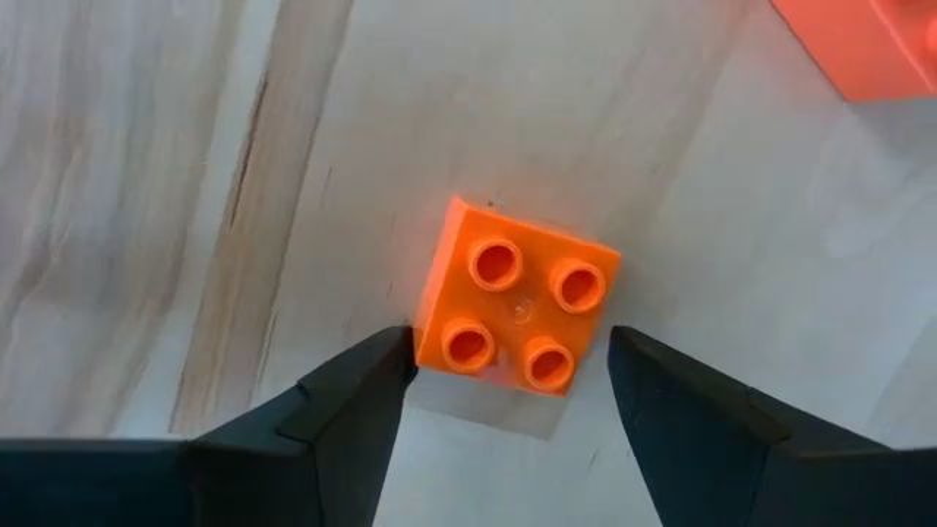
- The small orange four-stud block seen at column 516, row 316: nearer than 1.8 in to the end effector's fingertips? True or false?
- True
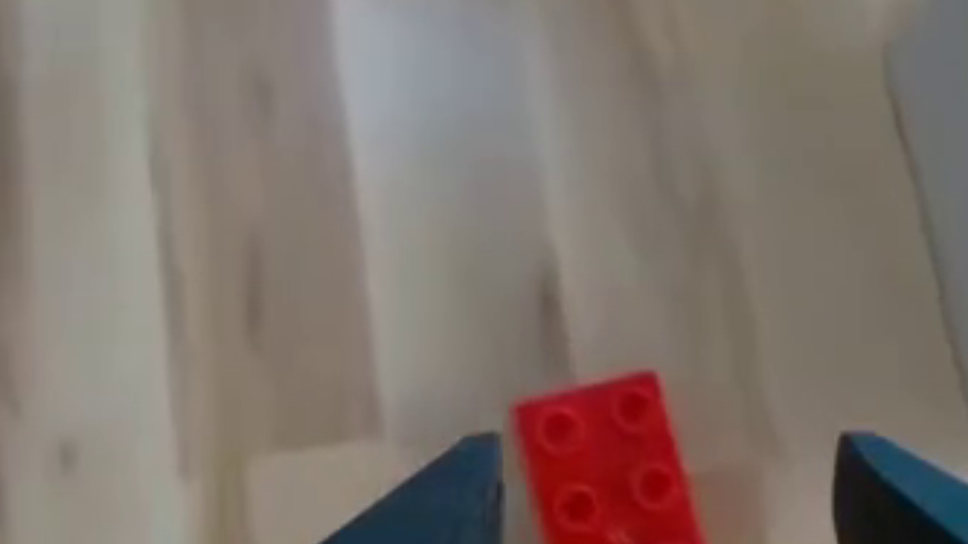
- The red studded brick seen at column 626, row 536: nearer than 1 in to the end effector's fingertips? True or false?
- False
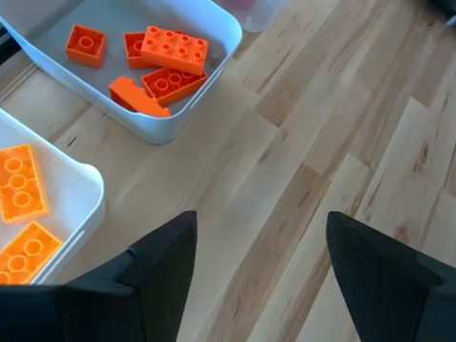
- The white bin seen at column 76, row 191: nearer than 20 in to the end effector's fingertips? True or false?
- True
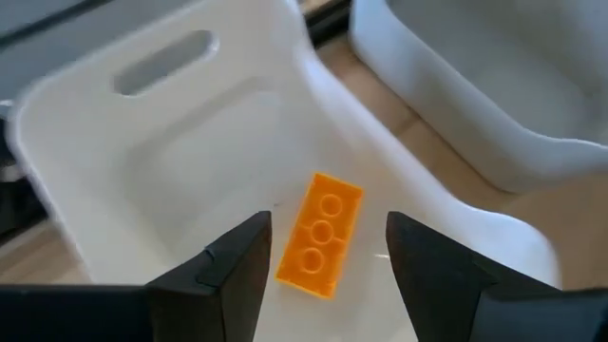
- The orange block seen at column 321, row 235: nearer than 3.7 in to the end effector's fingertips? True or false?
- True
